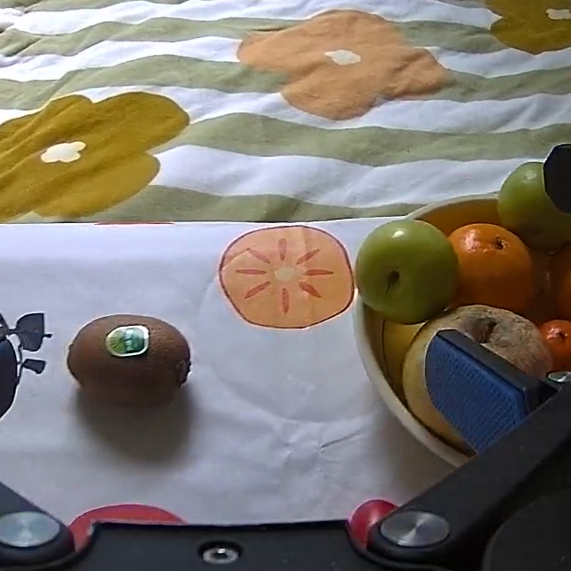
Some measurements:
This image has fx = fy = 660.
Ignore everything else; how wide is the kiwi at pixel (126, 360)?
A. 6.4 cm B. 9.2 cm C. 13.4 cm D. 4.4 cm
A. 6.4 cm
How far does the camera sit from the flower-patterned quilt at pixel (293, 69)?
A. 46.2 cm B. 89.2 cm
B. 89.2 cm
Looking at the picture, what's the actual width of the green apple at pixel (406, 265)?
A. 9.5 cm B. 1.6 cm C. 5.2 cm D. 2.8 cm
C. 5.2 cm
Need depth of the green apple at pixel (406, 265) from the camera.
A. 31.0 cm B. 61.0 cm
A. 31.0 cm
